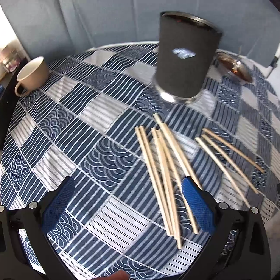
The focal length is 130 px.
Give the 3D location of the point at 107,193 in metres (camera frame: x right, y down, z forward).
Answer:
(-0.046, 0.079, 0.178)

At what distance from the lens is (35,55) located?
0.27 meters

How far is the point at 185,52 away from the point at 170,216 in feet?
0.75

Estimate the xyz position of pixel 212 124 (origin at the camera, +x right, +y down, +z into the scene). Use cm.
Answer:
(14.0, -2.9, 22.8)

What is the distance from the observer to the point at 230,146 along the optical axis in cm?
21.0

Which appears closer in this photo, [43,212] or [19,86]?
[43,212]

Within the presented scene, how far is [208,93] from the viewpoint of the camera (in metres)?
0.26

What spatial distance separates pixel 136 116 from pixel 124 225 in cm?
17.8

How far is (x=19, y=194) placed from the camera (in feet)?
0.52

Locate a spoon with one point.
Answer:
(235, 67)

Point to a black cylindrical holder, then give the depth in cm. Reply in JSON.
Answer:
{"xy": [186, 58], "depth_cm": 15.3}

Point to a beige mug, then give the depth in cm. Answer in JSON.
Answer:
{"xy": [32, 74], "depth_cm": 22.2}

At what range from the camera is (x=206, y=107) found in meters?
0.24

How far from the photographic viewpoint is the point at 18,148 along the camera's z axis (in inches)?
7.75

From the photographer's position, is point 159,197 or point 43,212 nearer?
point 43,212

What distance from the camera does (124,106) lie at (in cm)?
23.8

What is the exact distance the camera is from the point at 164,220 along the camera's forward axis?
0.536ft

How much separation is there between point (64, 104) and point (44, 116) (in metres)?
0.05

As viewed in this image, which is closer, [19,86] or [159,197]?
[159,197]

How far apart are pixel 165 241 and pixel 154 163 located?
124 millimetres
